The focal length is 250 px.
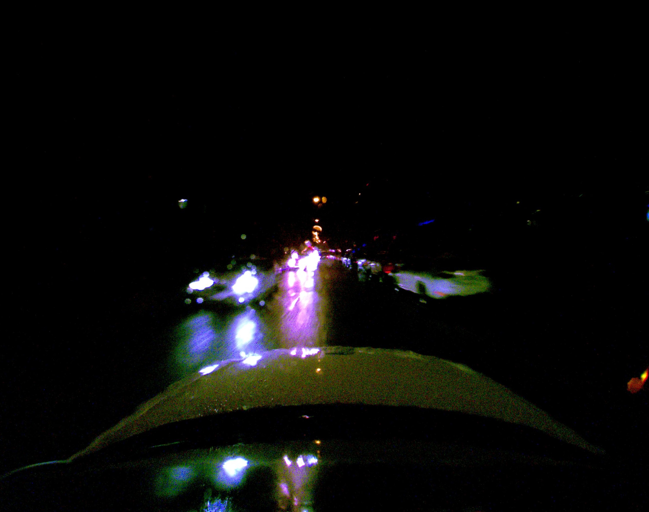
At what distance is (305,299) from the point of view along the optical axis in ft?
27.2

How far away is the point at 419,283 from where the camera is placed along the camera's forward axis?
24.8ft

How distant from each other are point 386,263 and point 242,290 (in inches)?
294

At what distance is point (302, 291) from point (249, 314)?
270 centimetres

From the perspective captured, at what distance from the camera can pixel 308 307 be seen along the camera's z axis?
710cm

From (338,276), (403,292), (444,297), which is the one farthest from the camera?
(338,276)

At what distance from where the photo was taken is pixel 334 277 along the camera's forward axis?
15.7 metres

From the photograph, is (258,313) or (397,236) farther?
(397,236)

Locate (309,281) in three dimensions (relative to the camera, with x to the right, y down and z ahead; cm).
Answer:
(-87, 139, 1398)

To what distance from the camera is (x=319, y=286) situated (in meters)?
11.6

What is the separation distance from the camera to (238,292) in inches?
303

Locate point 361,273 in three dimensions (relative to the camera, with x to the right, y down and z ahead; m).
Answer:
(2.75, 1.27, 18.67)

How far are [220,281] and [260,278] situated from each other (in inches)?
47.8

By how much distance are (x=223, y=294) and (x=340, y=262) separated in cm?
3241

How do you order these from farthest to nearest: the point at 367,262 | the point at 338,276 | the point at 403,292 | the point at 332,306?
the point at 367,262 > the point at 338,276 > the point at 403,292 > the point at 332,306

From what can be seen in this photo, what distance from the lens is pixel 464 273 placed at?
257 inches

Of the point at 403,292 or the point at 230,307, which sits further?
the point at 403,292

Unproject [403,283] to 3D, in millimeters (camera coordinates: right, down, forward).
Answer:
(2903, 994, 9150)

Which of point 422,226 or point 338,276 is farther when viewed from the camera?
point 422,226

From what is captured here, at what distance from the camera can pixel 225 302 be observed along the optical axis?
7.61m

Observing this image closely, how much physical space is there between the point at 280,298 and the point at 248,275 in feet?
4.45

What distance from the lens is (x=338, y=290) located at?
10.2 meters

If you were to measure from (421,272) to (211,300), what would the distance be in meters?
6.36
